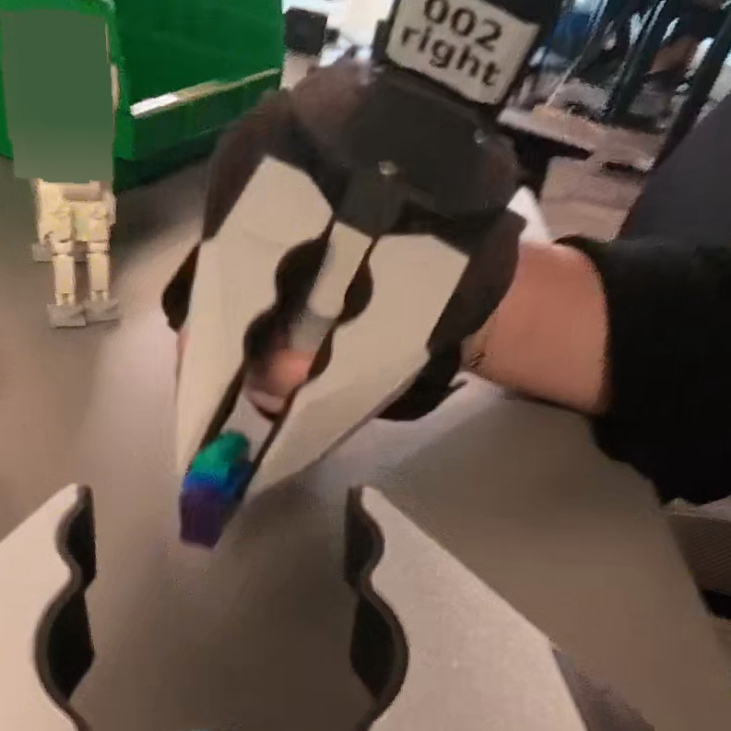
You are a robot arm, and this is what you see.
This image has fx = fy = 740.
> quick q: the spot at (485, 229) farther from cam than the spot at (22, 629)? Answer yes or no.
yes
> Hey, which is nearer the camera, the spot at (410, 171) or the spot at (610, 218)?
the spot at (410, 171)
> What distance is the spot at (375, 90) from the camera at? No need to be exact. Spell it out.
twenty-seven centimetres
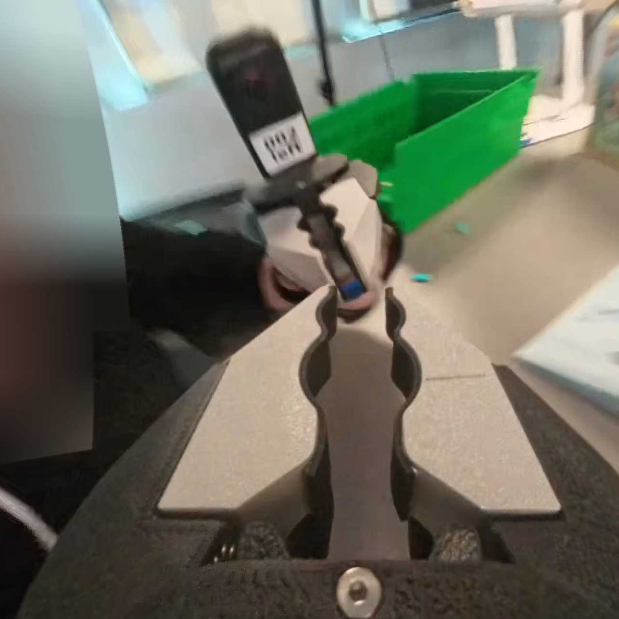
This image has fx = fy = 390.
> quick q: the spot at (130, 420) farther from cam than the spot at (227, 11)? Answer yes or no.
no
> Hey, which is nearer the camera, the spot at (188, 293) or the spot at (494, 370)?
the spot at (494, 370)
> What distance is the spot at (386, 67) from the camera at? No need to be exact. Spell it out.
two hundred sixty centimetres
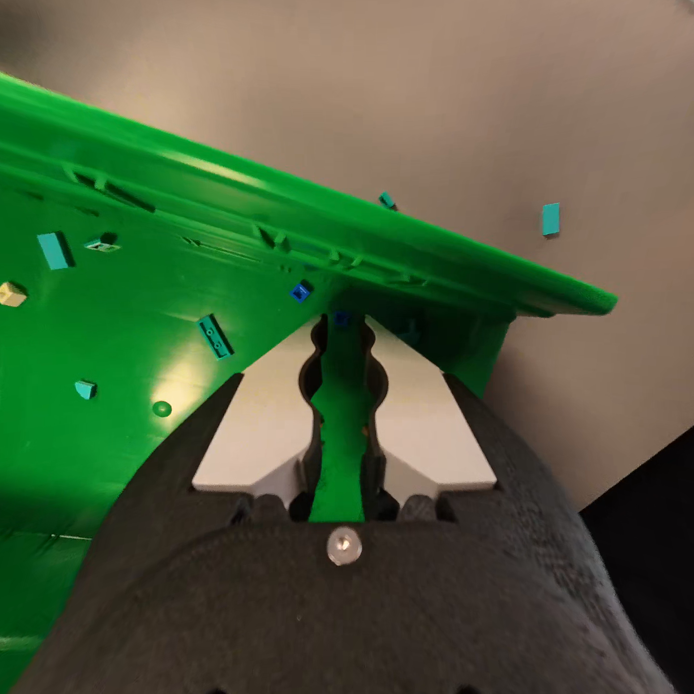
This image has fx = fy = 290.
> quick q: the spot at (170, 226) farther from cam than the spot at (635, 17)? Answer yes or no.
no
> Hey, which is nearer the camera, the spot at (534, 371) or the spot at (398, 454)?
the spot at (398, 454)
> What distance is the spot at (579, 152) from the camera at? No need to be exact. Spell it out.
sixteen centimetres
